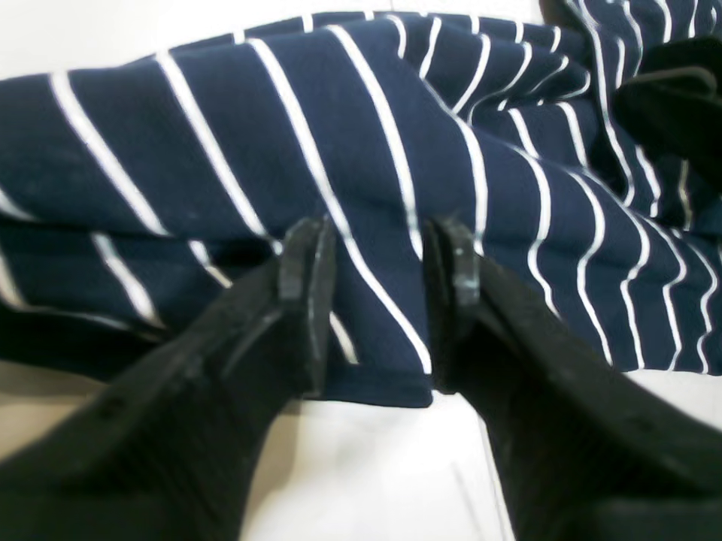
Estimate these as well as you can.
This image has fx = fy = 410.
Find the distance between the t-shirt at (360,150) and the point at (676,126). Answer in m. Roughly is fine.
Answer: 0.20 m
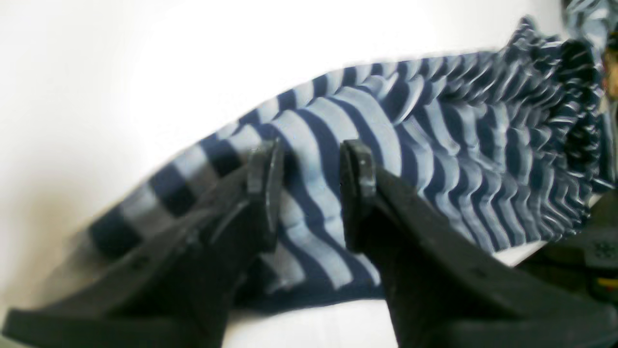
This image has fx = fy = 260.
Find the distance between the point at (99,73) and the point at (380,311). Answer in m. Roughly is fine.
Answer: 0.21 m
